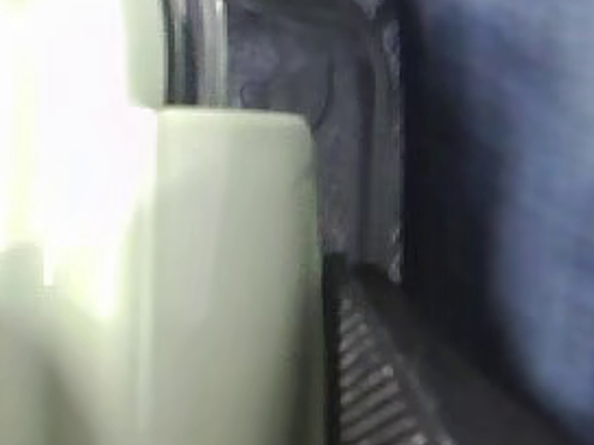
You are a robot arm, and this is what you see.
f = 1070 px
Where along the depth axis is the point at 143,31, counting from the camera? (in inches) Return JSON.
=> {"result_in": 3.9}
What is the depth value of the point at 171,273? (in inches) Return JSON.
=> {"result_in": 3.9}
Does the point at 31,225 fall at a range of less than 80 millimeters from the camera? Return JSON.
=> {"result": false}
